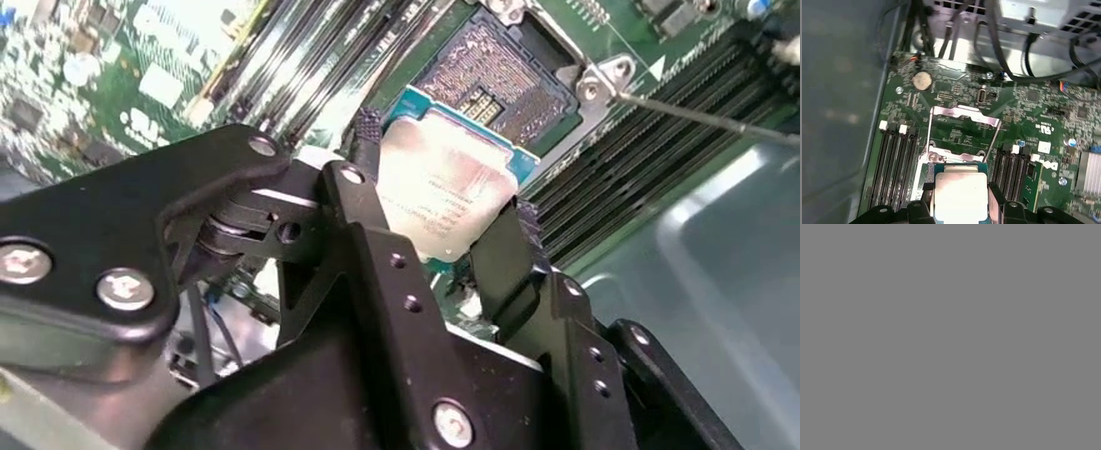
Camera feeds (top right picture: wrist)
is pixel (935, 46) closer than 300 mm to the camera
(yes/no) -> Yes
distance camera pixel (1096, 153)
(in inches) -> 7.7
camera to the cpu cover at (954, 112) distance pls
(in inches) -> 7.8
